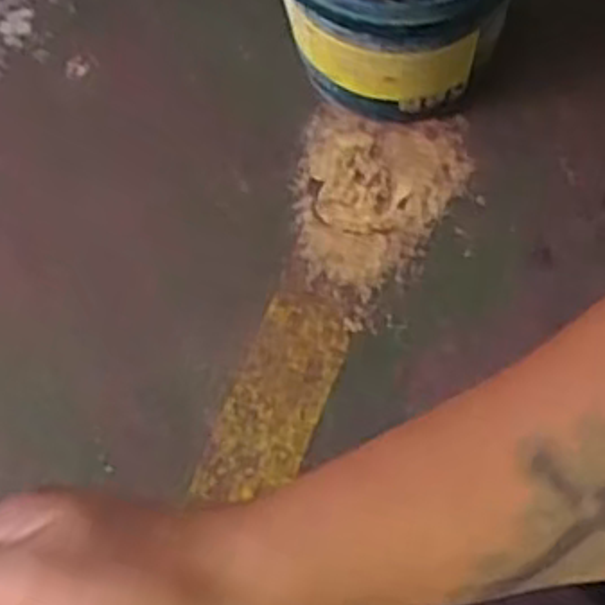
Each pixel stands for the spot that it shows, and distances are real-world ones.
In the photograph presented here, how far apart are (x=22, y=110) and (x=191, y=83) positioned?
229 mm

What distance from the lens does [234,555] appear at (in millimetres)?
342

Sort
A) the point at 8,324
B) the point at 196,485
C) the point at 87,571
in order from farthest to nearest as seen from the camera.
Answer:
the point at 8,324, the point at 196,485, the point at 87,571

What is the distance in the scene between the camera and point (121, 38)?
1530mm

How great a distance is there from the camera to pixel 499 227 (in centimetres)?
134.2

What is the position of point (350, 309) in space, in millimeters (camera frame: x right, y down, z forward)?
(61, 9, 1314)

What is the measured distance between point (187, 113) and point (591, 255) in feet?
1.897

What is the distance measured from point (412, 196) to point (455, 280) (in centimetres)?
12.7

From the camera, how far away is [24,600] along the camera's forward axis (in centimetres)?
34.7

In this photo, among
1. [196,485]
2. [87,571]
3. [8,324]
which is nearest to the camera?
[87,571]

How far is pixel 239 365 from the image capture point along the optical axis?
130.0 cm

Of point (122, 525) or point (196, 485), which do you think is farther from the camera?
point (196, 485)

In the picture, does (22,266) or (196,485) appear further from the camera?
(22,266)

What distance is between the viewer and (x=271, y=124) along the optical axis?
1.443m

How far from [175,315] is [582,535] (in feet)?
3.477

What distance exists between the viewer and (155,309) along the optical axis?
1368mm

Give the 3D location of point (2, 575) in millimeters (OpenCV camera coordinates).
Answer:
(-92, 85, 352)

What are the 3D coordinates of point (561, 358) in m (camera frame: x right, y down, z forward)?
(0.084, 0.018, 0.339)

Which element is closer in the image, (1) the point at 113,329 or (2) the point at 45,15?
(1) the point at 113,329

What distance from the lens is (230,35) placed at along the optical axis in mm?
1489

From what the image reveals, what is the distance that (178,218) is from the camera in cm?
143.4

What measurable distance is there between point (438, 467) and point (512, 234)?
3.412 feet

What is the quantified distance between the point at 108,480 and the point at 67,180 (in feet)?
1.395
